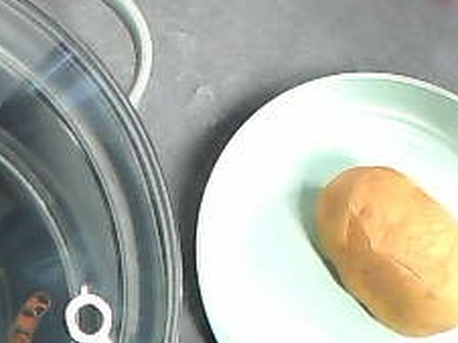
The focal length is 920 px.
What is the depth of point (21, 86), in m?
0.339
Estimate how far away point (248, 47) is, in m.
0.504
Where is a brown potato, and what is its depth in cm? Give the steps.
Location: (398, 252)
Opposite edges: (353, 294), (440, 207)
Span in the image = √((440 - 353)² + (294 - 207)²) = 123 px
True span ≈ 6.1 cm
Depth = focal length · true span / span in the image = 920 · 6.1 / 123 = 45.6 cm
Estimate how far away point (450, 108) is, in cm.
50.5
